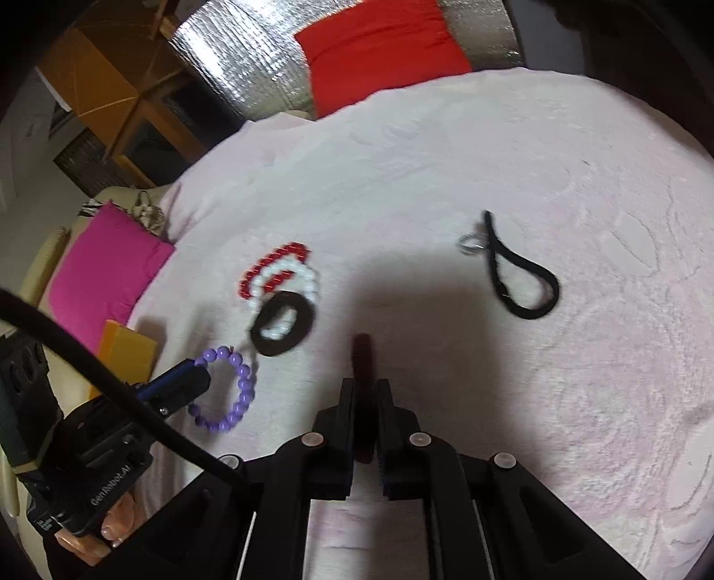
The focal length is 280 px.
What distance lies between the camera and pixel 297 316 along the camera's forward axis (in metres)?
0.17

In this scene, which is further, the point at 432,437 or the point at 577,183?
the point at 577,183

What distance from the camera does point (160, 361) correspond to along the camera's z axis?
0.924 feet

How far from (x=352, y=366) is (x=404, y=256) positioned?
0.08 meters

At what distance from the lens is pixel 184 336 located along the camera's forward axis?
27.1 cm

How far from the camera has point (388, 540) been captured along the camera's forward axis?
0.314 feet

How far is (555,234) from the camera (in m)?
0.13

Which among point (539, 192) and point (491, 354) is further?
point (539, 192)

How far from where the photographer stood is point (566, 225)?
0.13 meters

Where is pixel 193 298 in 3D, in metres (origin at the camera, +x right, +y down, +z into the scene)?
(-0.212, -0.020, 0.301)

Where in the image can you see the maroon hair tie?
(362, 357)

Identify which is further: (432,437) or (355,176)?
(355,176)

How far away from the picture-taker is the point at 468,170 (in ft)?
0.60

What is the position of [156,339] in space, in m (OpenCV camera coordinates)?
(-0.300, 0.037, 0.320)

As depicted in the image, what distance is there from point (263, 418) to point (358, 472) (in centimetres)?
7.5

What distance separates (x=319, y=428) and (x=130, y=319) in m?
0.68

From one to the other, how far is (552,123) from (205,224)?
573 mm

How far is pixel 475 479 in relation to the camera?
0.07 metres
